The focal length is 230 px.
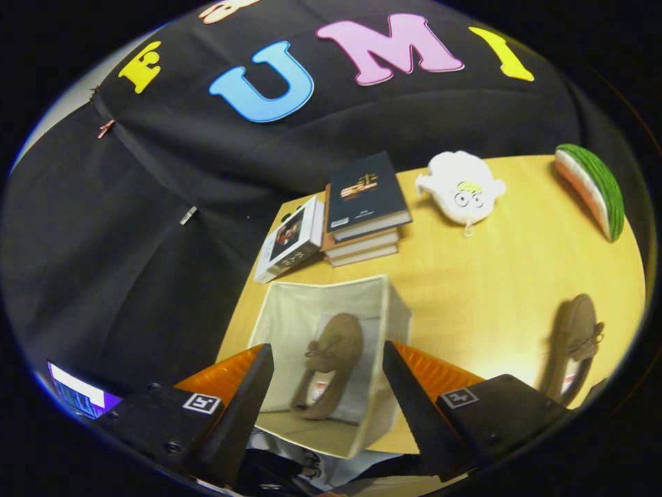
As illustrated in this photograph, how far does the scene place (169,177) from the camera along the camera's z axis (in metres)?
0.792

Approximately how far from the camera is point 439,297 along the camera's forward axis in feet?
1.203

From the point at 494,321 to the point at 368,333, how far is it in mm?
223

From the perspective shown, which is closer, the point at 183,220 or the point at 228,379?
the point at 228,379

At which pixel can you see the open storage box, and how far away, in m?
(329,359), 0.313 m

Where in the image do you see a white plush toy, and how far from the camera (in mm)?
(460,188), 376 mm

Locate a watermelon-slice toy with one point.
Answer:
(595, 190)

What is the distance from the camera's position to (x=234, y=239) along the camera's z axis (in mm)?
1019

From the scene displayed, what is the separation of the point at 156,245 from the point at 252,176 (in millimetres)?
526

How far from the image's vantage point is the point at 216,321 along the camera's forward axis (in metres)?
0.881

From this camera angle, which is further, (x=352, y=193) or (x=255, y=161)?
(x=255, y=161)

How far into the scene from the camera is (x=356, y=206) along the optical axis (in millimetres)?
445

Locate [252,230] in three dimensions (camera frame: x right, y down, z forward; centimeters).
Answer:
(-36.9, -10.1, 102.2)

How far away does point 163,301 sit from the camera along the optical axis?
0.708 meters

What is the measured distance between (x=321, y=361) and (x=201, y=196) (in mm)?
930

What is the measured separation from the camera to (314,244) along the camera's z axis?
46.6cm

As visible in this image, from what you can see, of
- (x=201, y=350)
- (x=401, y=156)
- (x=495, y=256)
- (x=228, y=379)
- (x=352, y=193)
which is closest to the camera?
(x=228, y=379)

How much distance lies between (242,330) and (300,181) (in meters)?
0.615

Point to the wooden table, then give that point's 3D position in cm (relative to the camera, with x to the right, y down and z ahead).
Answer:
[503,276], at (30.9, 5.3, 31.8)

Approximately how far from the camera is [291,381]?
314 millimetres

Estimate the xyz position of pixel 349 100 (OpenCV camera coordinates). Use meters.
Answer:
(0.055, -0.510, 0.538)
